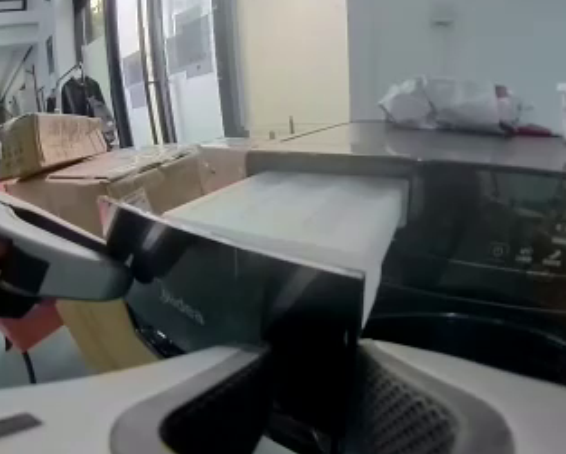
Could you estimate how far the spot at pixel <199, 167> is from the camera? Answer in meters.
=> Roughly 0.762 m.
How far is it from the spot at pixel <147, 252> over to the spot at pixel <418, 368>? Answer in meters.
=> I get 0.135 m.
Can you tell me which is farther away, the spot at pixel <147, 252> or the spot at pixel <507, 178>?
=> The spot at pixel <507, 178>, I'd say.
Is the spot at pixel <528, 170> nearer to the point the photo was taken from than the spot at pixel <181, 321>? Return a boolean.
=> False
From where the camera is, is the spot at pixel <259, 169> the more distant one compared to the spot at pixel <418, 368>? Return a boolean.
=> True
